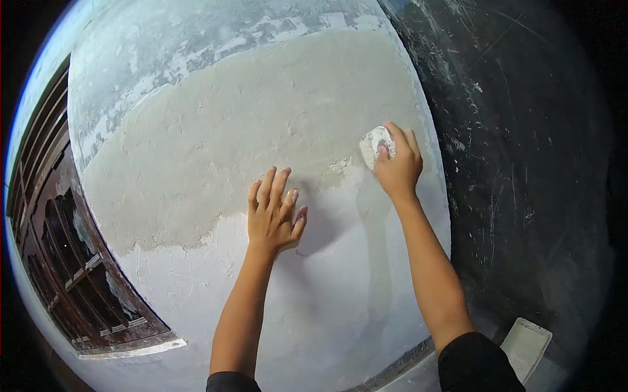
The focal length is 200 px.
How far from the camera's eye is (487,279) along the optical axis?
0.669 meters

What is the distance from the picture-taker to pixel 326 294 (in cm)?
45.6

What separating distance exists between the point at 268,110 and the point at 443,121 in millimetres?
536

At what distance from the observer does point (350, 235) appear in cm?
44.0

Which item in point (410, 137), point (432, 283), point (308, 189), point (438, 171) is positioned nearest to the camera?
point (432, 283)

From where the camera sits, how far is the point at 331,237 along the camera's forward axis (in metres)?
0.427

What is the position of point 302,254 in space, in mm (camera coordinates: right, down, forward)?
(-23, 113, 416)

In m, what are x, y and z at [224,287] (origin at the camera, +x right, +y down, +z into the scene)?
(-0.191, 0.186, 0.373)

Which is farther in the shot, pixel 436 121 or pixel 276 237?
pixel 436 121

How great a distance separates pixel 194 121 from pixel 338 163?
293 millimetres

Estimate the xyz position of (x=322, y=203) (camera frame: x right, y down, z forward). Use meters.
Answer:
(0.018, 0.004, 0.407)

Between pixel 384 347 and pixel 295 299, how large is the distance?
20.90 inches

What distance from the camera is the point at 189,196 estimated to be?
323 mm

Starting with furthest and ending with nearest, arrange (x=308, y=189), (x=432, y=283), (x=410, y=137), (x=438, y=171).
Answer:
(x=438, y=171) → (x=308, y=189) → (x=410, y=137) → (x=432, y=283)

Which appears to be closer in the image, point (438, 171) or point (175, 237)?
point (175, 237)

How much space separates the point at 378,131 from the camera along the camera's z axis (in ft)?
1.120

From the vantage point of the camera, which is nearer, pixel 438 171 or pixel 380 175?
pixel 380 175

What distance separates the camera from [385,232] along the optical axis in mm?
475

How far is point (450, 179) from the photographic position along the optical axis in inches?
25.39

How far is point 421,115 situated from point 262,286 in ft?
1.768

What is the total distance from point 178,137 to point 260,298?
32.0 cm

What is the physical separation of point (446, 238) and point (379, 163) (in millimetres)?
460

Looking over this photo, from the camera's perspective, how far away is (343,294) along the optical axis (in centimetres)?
47.3
